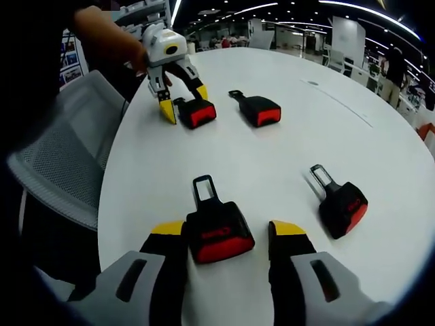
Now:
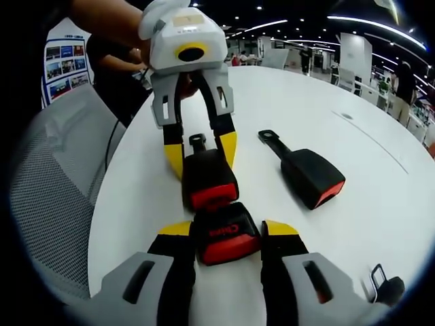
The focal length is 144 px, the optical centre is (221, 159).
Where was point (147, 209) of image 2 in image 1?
[152, 138]
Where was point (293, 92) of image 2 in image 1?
[269, 67]
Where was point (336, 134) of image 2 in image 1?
[296, 93]
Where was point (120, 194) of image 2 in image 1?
[132, 137]
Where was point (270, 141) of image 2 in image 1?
[236, 96]
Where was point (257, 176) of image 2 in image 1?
[223, 114]
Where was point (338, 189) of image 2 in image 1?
[277, 115]
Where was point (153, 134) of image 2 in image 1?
[153, 102]
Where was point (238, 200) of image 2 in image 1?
[209, 125]
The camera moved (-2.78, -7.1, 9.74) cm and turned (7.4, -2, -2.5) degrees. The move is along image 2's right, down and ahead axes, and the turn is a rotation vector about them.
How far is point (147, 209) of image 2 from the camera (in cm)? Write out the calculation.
In image 1: (152, 138)
Lens distortion: too large to triangulate
Estimated depth ≈ 14.6 cm
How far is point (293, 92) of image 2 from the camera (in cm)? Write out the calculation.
In image 1: (269, 67)
Lens distortion: too large to triangulate
Estimated depth ≈ 45.7 cm
